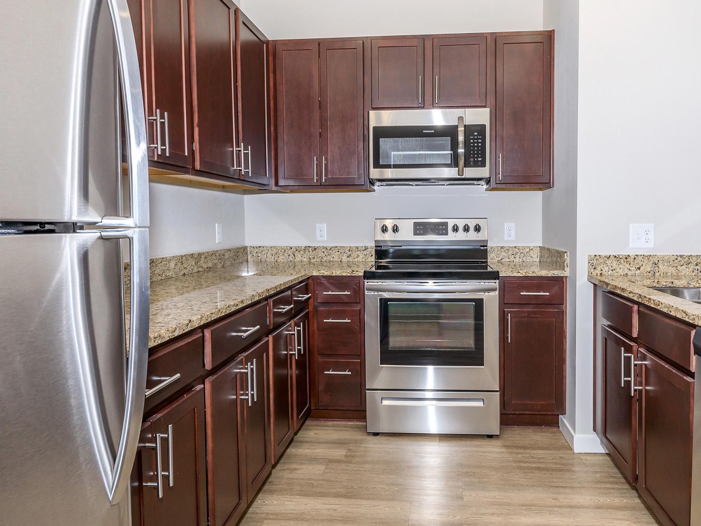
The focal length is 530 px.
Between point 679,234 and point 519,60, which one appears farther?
point 519,60

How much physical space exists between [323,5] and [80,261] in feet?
11.1

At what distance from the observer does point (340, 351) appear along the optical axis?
3144 millimetres

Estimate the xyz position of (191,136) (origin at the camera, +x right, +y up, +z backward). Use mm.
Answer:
(-639, 513, -2161)

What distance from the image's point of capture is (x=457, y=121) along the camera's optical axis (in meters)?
3.18

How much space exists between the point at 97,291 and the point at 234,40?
2.18 metres

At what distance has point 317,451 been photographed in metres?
2.84

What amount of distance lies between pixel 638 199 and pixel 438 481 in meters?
1.71

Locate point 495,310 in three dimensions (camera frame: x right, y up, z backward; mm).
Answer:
(823, -267, -2942)

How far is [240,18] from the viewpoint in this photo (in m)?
2.76

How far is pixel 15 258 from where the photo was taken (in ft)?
2.25

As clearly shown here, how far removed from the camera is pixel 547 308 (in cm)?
295

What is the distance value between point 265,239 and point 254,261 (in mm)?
174

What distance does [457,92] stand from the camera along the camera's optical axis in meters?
3.21

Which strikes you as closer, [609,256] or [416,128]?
[609,256]

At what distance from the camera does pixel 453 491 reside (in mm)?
2365

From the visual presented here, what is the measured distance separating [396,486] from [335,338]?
3.17 ft

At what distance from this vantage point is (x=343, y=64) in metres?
3.30

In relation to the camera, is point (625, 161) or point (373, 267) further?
point (373, 267)

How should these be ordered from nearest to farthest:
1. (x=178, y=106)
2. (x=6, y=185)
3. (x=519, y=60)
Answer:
(x=6, y=185)
(x=178, y=106)
(x=519, y=60)

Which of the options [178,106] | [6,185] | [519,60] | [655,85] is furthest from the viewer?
[519,60]

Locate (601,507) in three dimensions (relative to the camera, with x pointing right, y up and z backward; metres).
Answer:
(1.07, -1.04, -2.21)

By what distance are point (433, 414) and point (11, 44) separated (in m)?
2.73
